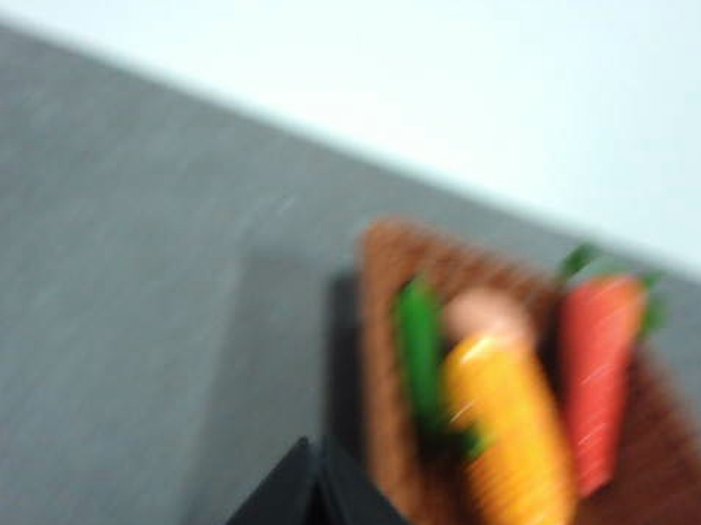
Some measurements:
Question: Give the horizontal offset in the image from the fingertips to the corn.
Answer: Around 9.0 cm right.

Question: How far is the corn from where the picture was taken?
Answer: Depth: 33.2 cm.

